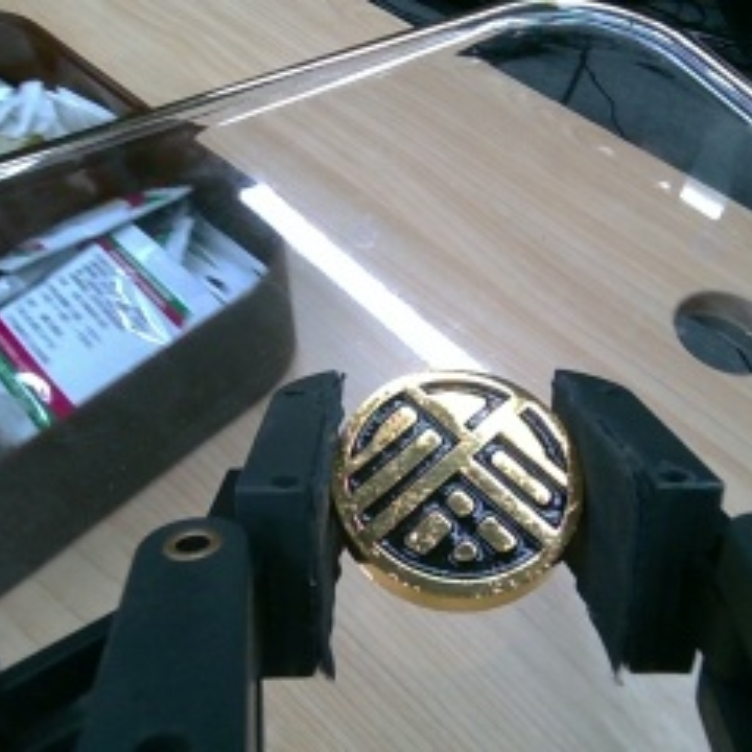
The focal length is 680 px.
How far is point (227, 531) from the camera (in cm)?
7.0
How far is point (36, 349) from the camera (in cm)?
23.6
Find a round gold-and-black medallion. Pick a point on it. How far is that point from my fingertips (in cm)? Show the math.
Where the fingertips would meet: at (441, 415), depth ~ 11.2 cm
Round gold-and-black medallion: at (455, 474), depth ~ 8.7 cm
Forward = object depth - fingertip depth = 8.7 - 11.2 = -2.5 cm
Right of the fingertips ~ 0.0 cm
Down from the fingertips ~ 0.6 cm
Straight-line distance = sqrt(forward**2 + right**2 + down**2) = sqrt((-2.5)**2 + 0.0**2 + 0.6**2) = 2.6 cm
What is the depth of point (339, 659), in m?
0.227
